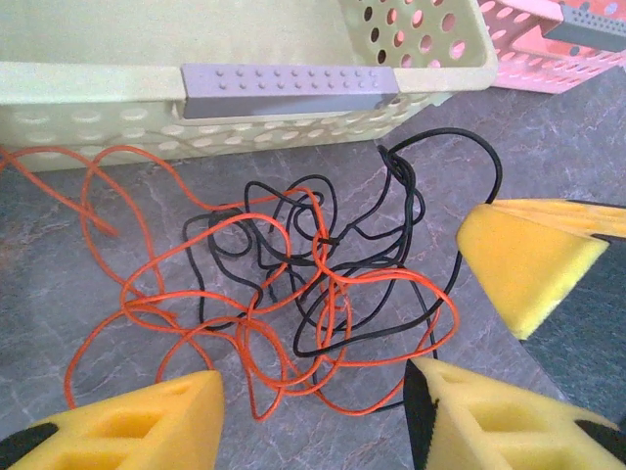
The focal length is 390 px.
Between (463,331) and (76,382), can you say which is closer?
(76,382)

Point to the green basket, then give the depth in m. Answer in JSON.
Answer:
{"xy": [89, 88], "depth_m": 0.099}

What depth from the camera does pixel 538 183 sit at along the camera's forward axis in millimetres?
301

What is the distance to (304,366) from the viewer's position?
190 millimetres

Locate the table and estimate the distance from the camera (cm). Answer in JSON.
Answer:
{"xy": [548, 128], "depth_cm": 32.5}

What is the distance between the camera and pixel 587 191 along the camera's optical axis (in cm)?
32.7

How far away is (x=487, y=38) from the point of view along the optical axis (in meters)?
0.176

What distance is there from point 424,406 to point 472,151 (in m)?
0.242

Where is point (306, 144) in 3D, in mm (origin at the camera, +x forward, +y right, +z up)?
(214, -1, 51)

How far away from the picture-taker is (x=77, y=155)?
0.142 meters

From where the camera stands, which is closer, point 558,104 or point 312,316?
point 312,316

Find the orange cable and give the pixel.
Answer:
(132,295)

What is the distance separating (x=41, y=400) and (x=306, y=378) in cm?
10.6

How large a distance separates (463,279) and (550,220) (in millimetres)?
144

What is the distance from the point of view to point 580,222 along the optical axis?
109 millimetres

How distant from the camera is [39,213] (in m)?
0.159

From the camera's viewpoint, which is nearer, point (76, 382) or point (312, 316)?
point (76, 382)

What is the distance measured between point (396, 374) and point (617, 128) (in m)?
0.352

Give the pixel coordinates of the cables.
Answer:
[313,284]

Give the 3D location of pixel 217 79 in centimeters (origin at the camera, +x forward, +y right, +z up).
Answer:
(11.4, -2.7, 4.6)

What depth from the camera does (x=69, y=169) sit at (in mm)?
167
